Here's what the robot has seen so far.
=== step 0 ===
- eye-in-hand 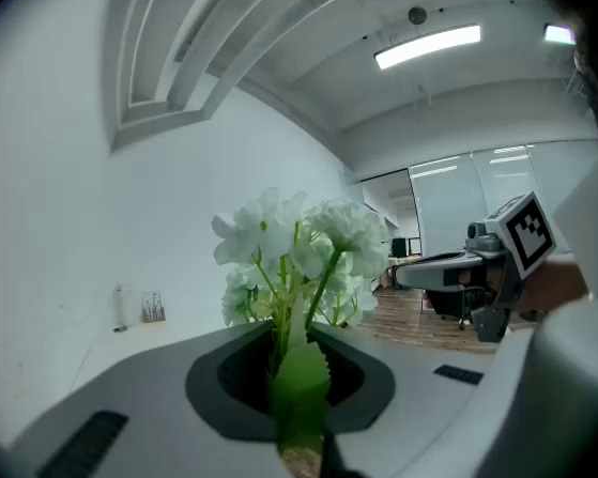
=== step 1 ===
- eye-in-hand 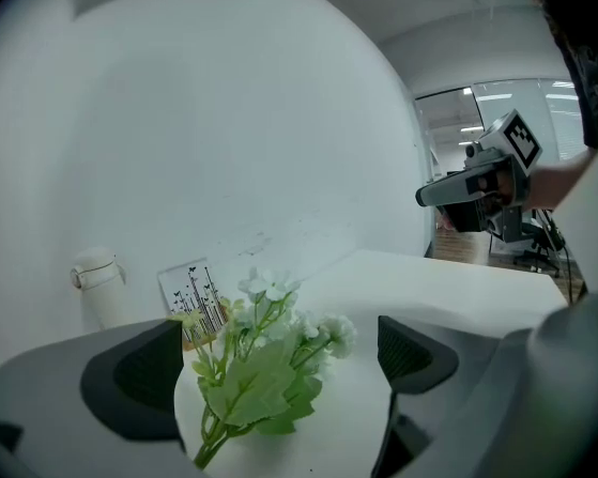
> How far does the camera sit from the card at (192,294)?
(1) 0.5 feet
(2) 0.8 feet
(2) 0.8 feet
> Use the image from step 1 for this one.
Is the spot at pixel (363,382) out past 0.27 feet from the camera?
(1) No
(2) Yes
(2) Yes
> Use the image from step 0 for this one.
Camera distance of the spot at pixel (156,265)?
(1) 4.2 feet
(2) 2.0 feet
(2) 2.0 feet
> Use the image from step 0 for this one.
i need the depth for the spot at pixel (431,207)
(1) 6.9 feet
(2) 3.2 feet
(1) 6.9 feet
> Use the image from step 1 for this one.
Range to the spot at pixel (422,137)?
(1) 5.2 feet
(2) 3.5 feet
(1) 5.2 feet
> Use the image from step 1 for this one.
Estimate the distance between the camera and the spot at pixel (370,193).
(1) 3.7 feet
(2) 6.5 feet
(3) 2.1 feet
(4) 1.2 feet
(3) 2.1 feet
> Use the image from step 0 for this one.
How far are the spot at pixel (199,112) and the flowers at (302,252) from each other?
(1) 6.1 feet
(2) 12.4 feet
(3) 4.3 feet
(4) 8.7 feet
(3) 4.3 feet
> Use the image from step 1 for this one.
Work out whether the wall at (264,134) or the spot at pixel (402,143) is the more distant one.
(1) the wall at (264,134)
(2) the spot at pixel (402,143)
(2) the spot at pixel (402,143)
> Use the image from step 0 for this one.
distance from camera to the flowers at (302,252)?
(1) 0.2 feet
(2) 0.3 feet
(2) 0.3 feet
